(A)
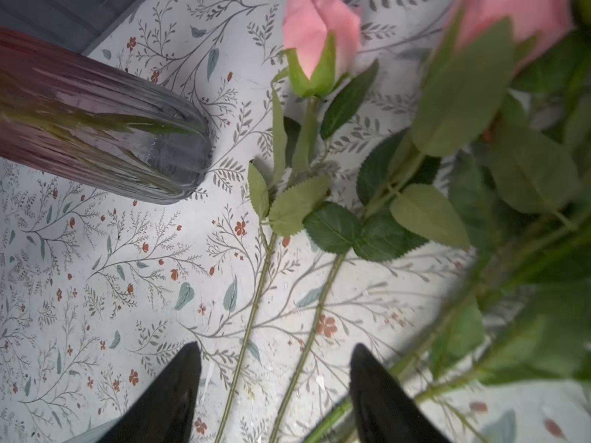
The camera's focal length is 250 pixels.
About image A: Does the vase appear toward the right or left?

left

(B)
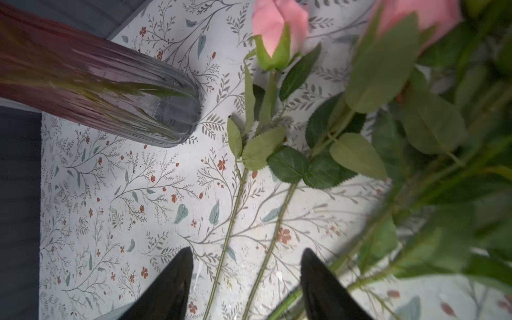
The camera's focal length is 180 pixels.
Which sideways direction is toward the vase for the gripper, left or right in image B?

left

